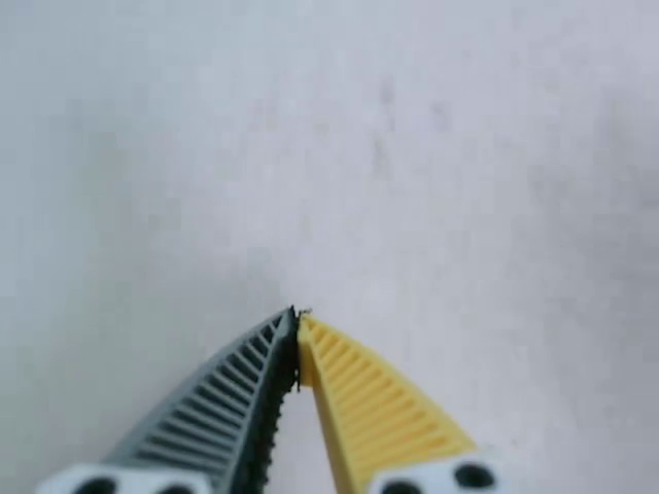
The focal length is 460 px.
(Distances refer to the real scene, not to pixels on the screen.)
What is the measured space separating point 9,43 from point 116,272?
0.151 m

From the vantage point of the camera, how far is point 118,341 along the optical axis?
0.643 ft

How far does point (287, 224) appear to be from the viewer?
0.197 meters

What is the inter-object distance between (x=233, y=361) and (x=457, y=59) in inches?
6.42

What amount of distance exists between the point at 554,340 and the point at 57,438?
197 millimetres

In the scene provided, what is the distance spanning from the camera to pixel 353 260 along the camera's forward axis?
0.613 feet

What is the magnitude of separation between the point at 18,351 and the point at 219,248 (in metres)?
0.097

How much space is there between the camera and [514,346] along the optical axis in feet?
0.560

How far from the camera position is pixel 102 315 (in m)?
0.200

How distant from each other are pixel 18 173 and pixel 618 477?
28.3 cm

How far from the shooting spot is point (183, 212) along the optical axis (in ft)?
0.677

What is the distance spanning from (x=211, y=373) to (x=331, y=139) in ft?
0.424

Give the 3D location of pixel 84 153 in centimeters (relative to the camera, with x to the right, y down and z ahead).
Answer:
(-11.7, -4.6, 22.2)

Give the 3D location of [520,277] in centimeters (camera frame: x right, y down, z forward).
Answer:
(7.2, 1.1, 17.6)

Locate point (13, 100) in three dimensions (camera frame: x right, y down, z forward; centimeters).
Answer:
(-16.2, -7.6, 23.7)

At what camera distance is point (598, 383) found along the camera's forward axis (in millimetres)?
164

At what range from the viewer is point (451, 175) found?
0.626 feet

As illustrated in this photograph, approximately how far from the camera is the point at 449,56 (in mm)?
203
